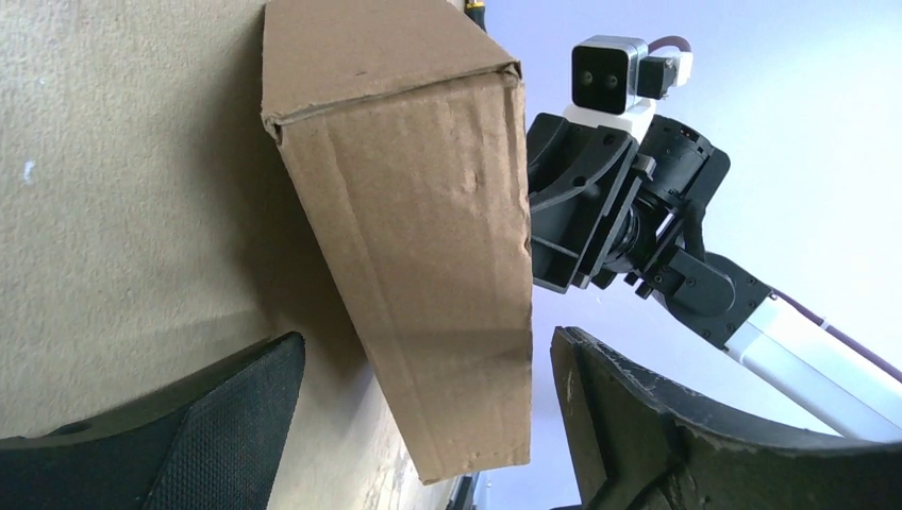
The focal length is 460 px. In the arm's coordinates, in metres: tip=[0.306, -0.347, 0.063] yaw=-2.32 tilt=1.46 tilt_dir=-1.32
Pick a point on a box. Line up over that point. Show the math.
Box: at (393, 85)
Spot straight below the gripper: (434, 332)
Offset right in the picture ~ -0.066 m
Offset up in the picture ~ 0.049 m
Picture right, in the arm's axes = (cos(yaw), sin(yaw)) = (cos(-2.32), sin(-2.32)) = (-0.681, -0.732)
Picture up, in the arm's axes = (-sin(yaw), cos(yaw)) = (0.732, -0.681)
Move = offset right * picture right + offset up * picture up = -0.066 * (-0.681, -0.732) + 0.049 * (0.732, -0.681) = (0.081, 0.015) m
New position = tip + move = (0.306, -0.347) + (0.081, 0.015) = (0.387, -0.332) m
Length of the move = sqrt(0.081**2 + 0.015**2) = 0.082 m
Already lined up (within 0.02 m)? 0.082 >= 0.02, so no
